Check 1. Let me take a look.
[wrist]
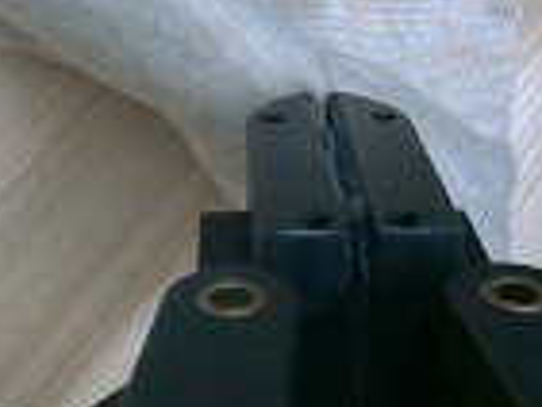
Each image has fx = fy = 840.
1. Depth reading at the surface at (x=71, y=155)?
about 5.5 inches
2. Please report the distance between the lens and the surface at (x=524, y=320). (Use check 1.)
about 2.5 inches
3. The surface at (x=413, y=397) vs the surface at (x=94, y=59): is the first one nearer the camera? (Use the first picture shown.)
yes
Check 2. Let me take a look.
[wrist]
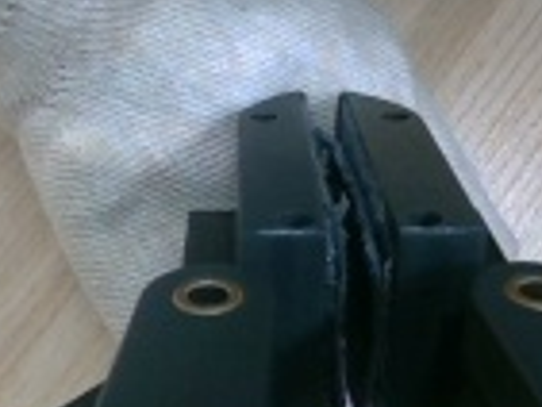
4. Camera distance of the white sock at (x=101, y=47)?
about 3.6 inches
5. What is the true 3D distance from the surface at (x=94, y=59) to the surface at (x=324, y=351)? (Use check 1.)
about 1.9 inches
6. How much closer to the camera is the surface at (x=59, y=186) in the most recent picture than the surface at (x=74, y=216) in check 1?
1.8 inches
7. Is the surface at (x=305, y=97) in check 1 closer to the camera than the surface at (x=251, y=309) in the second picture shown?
no
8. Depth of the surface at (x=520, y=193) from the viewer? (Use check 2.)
about 5.7 inches
